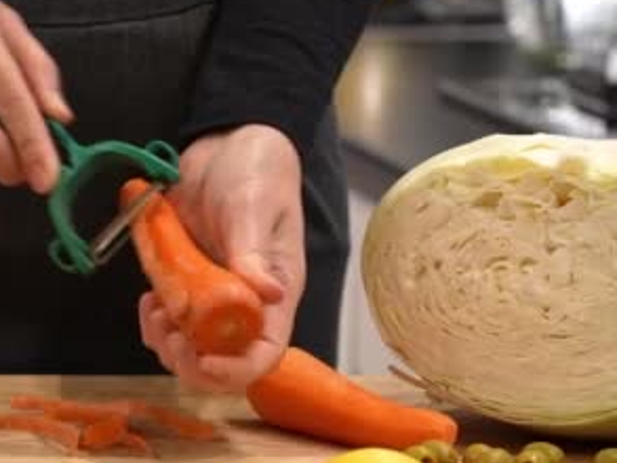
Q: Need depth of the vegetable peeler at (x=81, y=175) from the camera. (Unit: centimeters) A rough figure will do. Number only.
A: 215
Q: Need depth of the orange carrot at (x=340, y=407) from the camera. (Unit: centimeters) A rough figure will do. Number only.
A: 220
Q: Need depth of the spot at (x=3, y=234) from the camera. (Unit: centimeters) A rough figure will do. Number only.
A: 239
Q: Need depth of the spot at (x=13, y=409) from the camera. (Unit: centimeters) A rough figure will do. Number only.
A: 225
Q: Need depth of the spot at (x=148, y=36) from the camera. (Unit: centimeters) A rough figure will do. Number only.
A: 241
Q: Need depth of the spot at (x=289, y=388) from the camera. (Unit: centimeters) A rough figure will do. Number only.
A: 220
